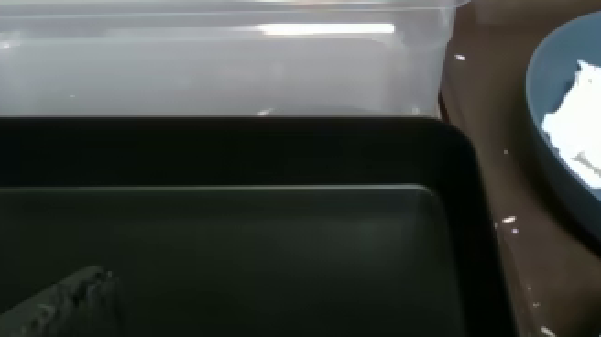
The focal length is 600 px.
The black tray at pixel 288,231 appears at a camera distance of 11.3 inches.
For alignment with the black tray at pixel 288,231, the direction of travel is left.
